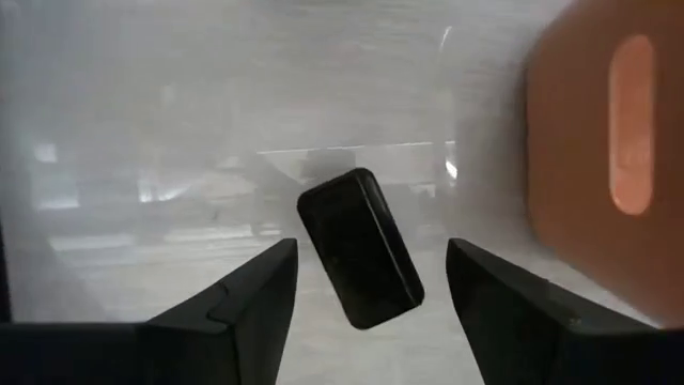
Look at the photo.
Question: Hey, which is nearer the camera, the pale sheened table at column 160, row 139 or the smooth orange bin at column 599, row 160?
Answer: smooth orange bin

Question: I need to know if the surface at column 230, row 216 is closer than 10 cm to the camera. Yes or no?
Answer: no

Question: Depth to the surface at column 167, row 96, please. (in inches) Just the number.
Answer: 7.9

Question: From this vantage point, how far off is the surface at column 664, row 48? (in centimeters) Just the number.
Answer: 10.7

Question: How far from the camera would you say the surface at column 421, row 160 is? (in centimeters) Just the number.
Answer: 20.9

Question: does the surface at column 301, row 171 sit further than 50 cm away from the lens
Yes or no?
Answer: no

